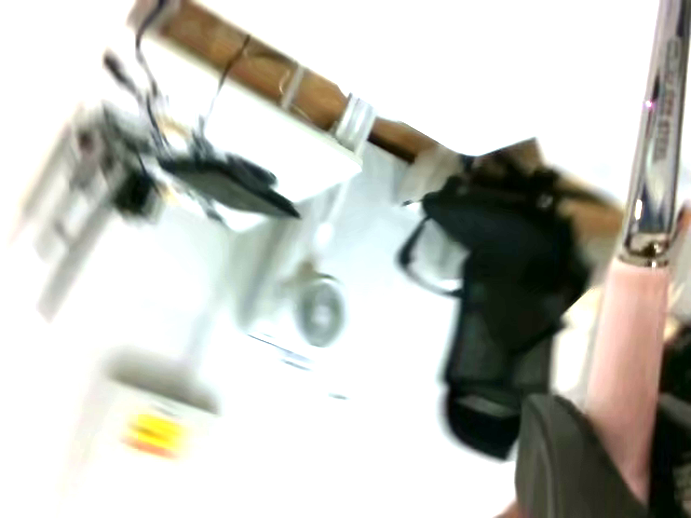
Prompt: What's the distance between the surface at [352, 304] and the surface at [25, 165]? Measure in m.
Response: ~2.42 m.

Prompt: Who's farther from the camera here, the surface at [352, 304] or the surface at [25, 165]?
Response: The surface at [352, 304].

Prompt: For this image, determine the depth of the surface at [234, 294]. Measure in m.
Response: ~3.14 m.

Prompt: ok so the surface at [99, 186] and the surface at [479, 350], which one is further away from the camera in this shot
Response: The surface at [479, 350].

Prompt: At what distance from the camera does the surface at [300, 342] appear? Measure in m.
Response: ~2.66 m.

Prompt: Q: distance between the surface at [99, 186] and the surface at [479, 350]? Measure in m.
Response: ~1.52 m.

